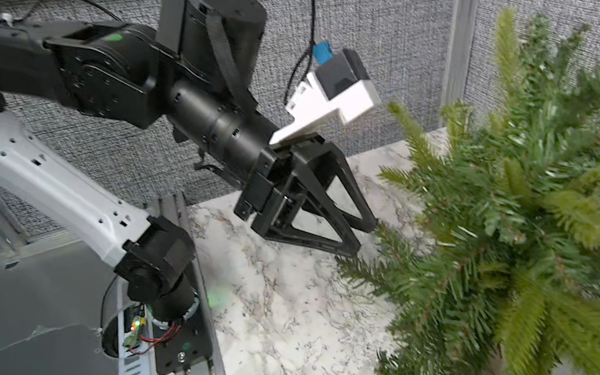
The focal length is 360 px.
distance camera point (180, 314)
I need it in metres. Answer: 0.563 m from the camera.
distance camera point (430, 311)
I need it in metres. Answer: 0.250 m from the camera.
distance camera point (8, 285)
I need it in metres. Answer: 0.702 m from the camera.
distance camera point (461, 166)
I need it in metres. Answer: 0.280 m from the camera.
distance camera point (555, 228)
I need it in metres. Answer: 0.219 m from the camera.
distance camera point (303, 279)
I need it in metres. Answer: 0.610 m from the camera.
